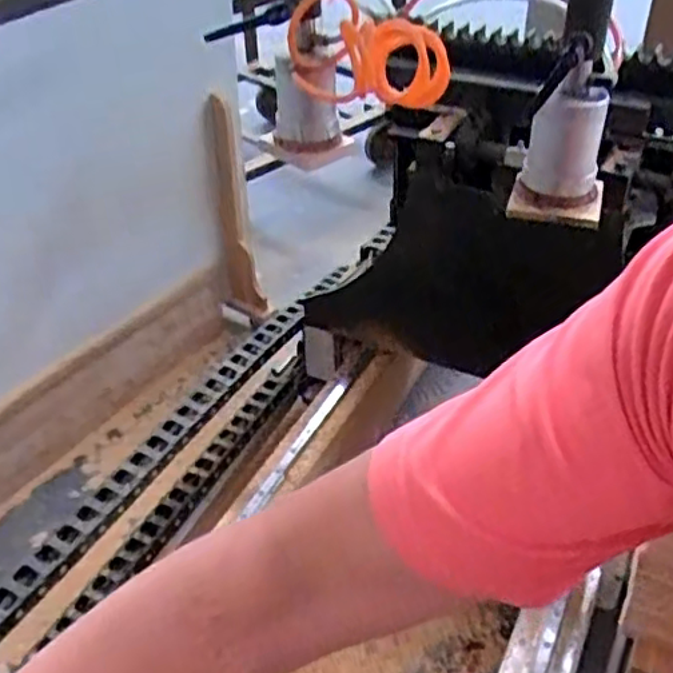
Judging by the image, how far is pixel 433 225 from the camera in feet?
5.19

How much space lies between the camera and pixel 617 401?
26.3cm

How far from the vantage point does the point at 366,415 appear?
5.230 ft

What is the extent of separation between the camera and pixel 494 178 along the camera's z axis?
1526mm

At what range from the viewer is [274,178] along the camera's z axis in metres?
2.58

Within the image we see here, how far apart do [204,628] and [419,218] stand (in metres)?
1.31

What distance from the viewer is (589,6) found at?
697mm

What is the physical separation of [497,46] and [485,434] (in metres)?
1.28

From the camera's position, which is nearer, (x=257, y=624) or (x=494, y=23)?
(x=257, y=624)

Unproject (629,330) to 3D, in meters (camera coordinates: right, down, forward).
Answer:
(0.102, -0.002, 0.266)

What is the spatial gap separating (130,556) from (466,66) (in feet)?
3.55

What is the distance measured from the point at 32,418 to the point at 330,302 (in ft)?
2.27

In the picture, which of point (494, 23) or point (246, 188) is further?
point (246, 188)

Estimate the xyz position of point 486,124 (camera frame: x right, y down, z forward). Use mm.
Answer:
(292, -411, 1484)

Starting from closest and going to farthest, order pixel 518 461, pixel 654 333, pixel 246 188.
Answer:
pixel 654 333, pixel 518 461, pixel 246 188

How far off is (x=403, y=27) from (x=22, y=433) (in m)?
1.21

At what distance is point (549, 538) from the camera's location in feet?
0.96

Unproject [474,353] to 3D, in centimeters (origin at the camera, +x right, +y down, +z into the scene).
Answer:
(31.5, 3.8, 175.0)

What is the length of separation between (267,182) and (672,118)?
1496 mm

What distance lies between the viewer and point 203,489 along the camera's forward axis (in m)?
1.54

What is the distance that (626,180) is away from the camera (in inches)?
52.36

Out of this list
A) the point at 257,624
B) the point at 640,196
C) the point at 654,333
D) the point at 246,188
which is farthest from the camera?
the point at 246,188

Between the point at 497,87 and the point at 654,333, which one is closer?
the point at 654,333
